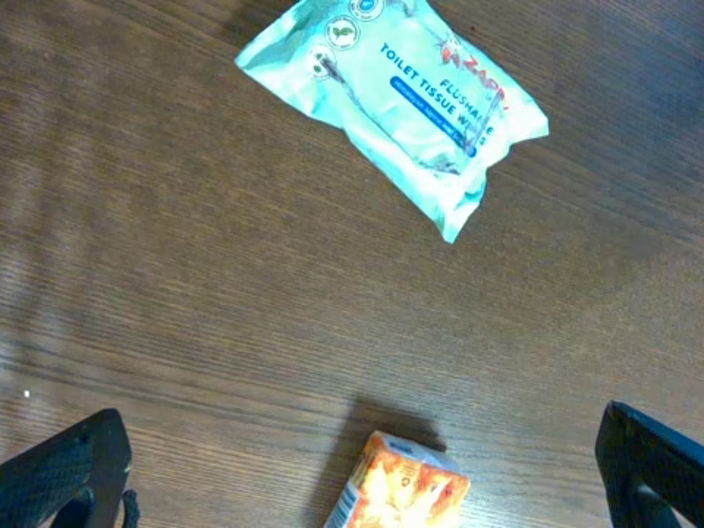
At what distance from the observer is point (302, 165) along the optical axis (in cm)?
23.2

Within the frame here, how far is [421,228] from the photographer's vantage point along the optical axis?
246 mm

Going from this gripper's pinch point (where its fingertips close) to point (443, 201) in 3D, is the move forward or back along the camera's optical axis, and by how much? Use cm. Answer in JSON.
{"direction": "forward", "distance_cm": 12.6}

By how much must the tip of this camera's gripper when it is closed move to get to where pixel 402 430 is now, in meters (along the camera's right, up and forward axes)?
(0.025, -0.056, 0.161)

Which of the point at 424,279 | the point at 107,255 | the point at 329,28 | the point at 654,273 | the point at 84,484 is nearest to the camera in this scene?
the point at 84,484

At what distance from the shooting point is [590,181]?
0.857 feet

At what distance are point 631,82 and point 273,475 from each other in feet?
0.947

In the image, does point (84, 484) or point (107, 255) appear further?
point (107, 255)

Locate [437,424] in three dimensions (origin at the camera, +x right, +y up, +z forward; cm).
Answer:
(4.7, -8.8, 26.0)

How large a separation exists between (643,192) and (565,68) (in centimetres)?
8.5

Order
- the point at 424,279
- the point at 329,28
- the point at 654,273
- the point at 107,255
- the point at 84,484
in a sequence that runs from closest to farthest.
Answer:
the point at 84,484 → the point at 329,28 → the point at 107,255 → the point at 424,279 → the point at 654,273

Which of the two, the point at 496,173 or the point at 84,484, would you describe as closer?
the point at 84,484

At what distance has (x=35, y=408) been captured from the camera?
0.221m

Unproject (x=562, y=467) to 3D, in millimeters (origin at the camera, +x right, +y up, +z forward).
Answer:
(126, -121, 278)

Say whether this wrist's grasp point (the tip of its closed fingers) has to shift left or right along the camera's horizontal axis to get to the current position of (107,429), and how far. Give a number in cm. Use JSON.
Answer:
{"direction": "left", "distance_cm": 4.7}

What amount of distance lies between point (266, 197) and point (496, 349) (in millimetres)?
148

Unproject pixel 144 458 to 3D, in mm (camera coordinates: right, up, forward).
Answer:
(-100, -94, 232)

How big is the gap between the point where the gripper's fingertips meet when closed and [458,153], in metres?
0.146

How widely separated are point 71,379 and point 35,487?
0.174 metres

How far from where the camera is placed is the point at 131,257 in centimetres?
22.2

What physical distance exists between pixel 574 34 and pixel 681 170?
103mm

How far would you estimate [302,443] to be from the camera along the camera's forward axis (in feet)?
0.809

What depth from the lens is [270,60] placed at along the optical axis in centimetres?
20.3

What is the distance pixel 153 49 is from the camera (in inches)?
8.44

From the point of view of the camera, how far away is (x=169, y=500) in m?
0.237

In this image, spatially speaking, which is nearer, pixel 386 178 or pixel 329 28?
pixel 329 28

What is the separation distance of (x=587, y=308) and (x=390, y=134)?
0.159 metres
